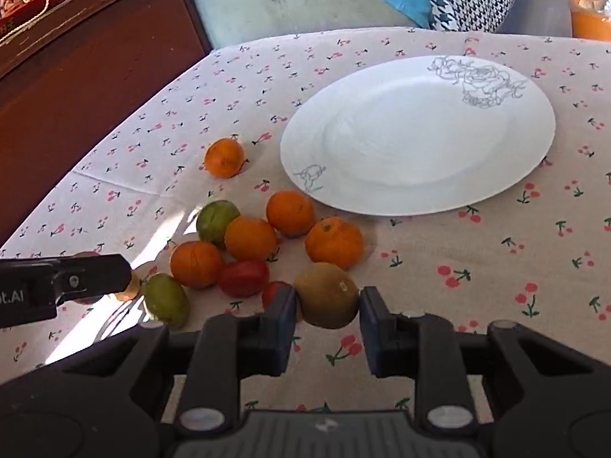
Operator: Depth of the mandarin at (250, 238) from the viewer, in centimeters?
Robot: around 24.4 cm
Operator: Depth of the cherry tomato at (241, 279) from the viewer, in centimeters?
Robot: around 23.1 cm
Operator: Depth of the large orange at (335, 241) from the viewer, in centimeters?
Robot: around 22.2 cm
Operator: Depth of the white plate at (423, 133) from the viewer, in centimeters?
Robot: around 30.1 cm
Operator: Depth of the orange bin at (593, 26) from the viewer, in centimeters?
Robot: around 60.6 cm
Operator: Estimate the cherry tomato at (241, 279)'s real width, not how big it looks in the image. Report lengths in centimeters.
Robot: around 2.1 cm
